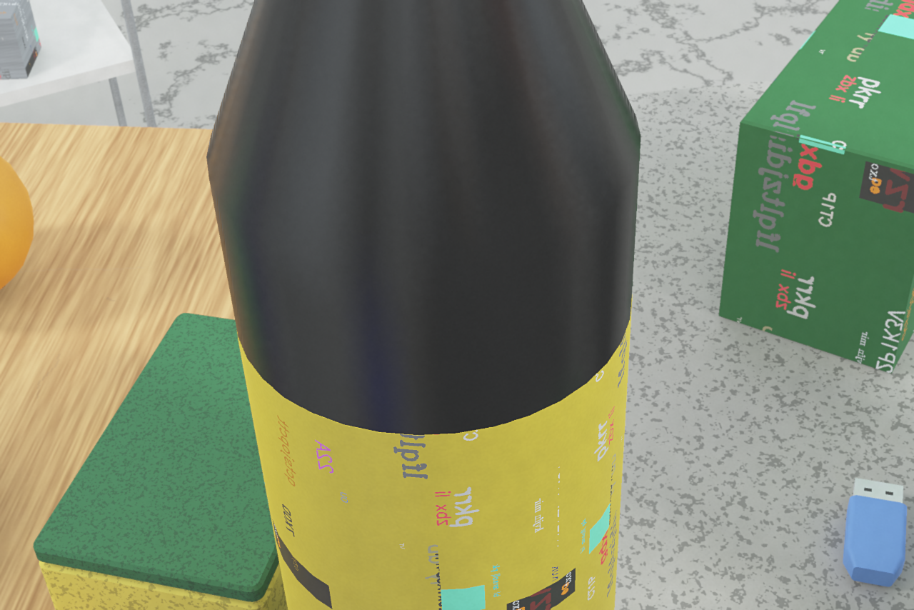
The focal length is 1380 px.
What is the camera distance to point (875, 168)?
0.42m

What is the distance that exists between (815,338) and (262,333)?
277 millimetres

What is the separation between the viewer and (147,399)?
1.342 feet

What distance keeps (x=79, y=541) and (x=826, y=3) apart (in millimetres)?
1952

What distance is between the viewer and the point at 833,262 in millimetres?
446

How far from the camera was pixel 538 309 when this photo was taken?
225 mm

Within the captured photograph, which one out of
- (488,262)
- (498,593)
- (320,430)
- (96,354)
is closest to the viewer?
(488,262)

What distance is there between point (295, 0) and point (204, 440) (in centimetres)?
21.0

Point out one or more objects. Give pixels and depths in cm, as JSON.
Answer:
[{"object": "plug", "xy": [875, 533], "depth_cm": 39.7}]

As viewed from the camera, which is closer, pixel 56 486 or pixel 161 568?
pixel 161 568

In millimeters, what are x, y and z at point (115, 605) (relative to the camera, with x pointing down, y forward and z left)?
(81, 373, 93)

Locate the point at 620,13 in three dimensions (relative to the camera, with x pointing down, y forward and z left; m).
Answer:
(-0.448, 2.121, -0.252)

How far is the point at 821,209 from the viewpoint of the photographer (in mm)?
437

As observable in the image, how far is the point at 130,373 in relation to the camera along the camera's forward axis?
0.47m

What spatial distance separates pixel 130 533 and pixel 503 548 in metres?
0.15

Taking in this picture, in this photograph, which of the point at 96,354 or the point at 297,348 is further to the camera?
the point at 96,354

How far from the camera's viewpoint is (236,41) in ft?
6.89

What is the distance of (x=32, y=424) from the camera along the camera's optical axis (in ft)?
1.49
